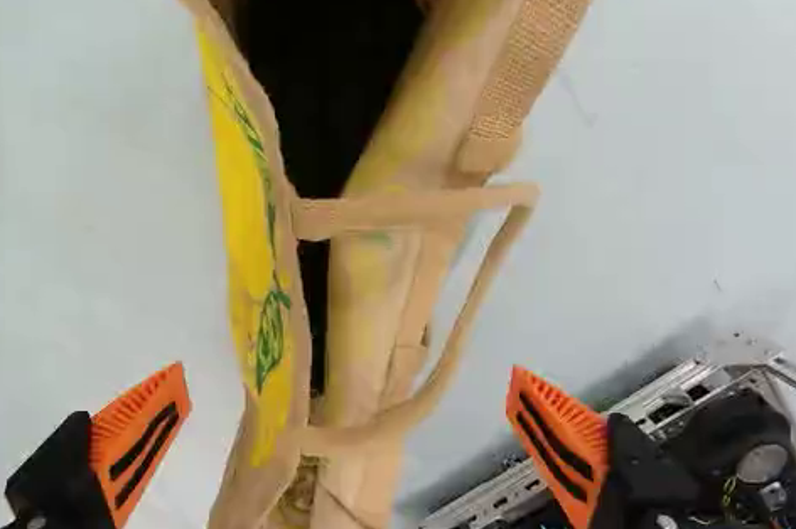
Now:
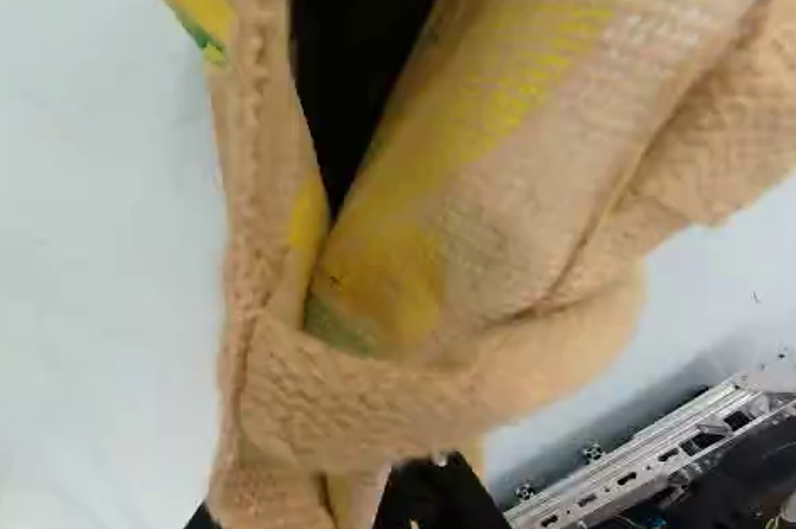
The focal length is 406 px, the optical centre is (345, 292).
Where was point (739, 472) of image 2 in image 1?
[699, 437]
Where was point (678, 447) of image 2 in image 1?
[646, 416]
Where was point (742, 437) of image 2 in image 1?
[702, 406]
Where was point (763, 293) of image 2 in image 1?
[721, 280]
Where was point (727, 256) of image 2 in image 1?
[686, 246]
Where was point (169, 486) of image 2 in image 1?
[191, 453]
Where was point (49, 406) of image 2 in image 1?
[88, 378]
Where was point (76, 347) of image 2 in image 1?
[114, 325]
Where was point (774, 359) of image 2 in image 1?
[730, 337]
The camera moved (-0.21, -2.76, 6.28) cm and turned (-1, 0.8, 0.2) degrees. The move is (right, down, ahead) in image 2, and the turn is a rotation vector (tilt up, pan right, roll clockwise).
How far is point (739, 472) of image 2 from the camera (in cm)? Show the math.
Same point in image 1: (699, 437)
Lens distortion: too large to triangulate
Estimated depth: about 40.3 cm
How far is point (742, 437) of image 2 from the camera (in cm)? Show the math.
Same point in image 1: (702, 406)
Lens distortion: too large to triangulate
Estimated depth: about 41.4 cm
